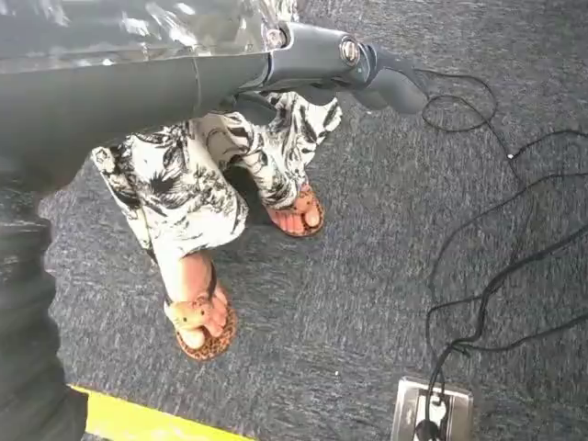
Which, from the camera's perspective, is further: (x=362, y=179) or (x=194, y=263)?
(x=362, y=179)

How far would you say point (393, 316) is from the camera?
66.2cm

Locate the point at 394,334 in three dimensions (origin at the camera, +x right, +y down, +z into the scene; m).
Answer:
(0.171, 0.193, 0.651)

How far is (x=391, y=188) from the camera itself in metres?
0.743

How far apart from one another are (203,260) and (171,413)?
0.918ft

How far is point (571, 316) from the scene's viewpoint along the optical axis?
1.995ft

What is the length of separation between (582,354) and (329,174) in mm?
535

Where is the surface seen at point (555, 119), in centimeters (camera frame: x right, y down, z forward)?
(52.2, -20.2, 73.4)

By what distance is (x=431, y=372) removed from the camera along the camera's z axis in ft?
2.036

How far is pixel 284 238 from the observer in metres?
0.749

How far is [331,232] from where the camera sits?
0.735 m

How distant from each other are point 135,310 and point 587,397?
2.548 ft

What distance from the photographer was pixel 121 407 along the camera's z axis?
2.258ft

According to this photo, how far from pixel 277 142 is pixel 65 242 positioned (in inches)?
19.86

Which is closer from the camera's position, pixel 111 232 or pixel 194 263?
pixel 194 263

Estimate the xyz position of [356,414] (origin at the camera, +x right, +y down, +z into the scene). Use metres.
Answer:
(0.100, 0.310, 0.618)

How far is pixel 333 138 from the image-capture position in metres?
0.804

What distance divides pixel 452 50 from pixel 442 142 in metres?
0.236

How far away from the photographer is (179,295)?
0.594 meters

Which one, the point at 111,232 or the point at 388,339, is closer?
the point at 388,339

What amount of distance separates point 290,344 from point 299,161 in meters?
0.343
